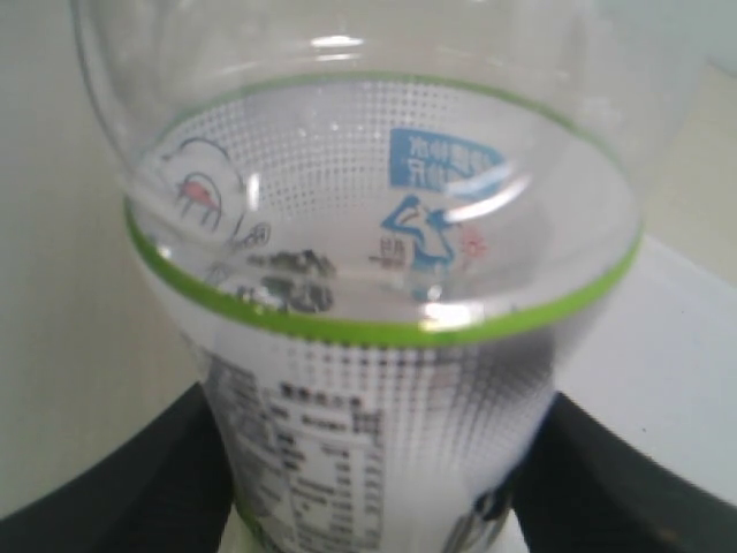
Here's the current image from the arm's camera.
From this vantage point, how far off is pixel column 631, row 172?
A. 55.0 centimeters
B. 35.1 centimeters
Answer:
B
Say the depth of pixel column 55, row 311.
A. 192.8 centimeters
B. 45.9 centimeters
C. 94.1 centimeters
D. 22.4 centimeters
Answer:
D
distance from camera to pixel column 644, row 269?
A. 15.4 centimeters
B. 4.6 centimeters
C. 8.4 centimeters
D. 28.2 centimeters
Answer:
D
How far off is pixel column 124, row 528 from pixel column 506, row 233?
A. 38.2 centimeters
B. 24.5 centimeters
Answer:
B
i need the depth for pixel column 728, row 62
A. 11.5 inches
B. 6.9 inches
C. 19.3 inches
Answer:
C
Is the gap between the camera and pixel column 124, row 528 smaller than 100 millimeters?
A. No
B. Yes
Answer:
B
